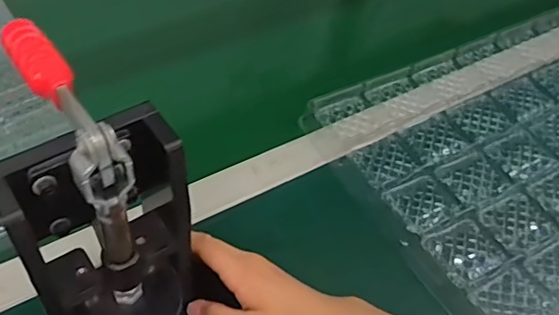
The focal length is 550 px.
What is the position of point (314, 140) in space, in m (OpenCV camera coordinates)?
(0.036, -0.017, 0.578)

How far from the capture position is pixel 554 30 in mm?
745

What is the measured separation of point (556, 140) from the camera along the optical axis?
631mm

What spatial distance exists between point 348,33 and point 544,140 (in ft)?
2.230

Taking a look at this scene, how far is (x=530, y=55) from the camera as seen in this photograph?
0.722 metres

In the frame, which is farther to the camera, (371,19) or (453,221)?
(371,19)

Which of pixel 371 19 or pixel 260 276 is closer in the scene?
pixel 260 276

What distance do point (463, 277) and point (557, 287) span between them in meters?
0.083

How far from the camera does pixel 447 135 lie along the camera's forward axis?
605mm

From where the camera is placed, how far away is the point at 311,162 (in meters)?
0.559

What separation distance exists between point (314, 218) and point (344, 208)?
3.1cm

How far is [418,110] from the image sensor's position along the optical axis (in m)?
0.618

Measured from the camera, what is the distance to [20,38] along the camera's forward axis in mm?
266

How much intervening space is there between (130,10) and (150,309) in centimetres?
87.6

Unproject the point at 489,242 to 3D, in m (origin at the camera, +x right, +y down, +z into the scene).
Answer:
(0.193, 0.079, 0.520)

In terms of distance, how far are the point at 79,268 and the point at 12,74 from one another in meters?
0.342

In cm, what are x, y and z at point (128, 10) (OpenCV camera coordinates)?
(-30.5, -29.5, 109.1)

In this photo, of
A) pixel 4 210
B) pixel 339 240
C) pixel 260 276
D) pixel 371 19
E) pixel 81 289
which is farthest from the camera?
pixel 371 19

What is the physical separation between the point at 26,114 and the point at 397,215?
375mm

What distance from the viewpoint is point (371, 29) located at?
1.264m

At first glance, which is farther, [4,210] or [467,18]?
[467,18]

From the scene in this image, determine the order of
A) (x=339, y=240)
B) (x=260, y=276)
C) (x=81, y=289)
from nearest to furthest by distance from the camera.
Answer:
(x=81, y=289), (x=260, y=276), (x=339, y=240)

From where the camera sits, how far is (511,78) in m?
0.676
